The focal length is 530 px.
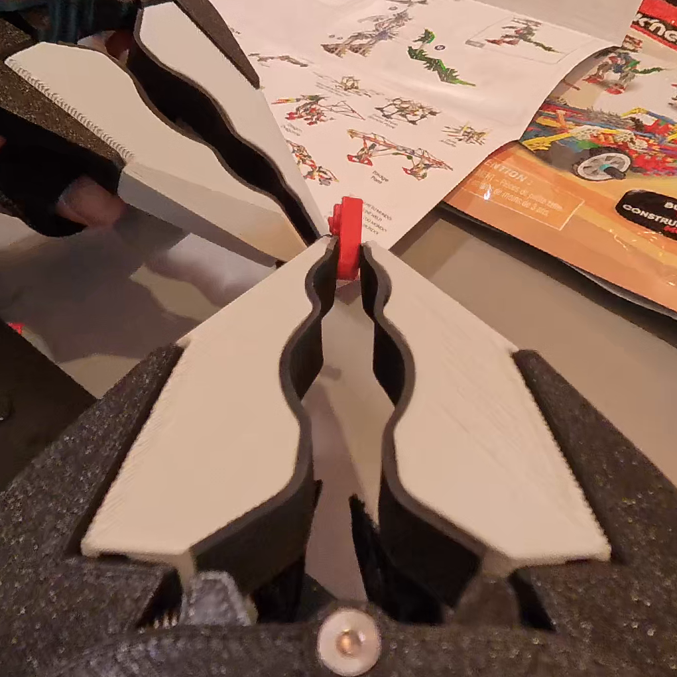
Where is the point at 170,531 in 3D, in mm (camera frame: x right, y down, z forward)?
(-20, 23, 68)

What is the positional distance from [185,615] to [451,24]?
0.398 metres

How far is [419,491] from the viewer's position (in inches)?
2.84

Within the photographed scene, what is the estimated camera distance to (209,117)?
0.171 metres

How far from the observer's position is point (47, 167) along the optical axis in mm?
155

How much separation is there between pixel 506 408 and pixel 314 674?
0.047 m

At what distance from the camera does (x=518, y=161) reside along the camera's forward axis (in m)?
0.282

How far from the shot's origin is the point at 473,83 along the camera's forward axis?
12.23 inches

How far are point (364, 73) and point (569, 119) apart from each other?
133 mm

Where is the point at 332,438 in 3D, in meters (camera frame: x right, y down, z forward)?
(-0.001, 0.038, 0.213)

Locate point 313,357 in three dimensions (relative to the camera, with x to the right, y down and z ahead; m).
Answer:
(-0.005, 0.003, 0.109)

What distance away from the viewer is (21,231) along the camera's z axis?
27.3cm

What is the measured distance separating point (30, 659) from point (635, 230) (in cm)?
27.5

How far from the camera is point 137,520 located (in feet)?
0.226

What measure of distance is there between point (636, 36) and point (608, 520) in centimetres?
42.0

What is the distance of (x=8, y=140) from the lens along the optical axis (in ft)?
0.502

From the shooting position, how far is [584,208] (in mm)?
255
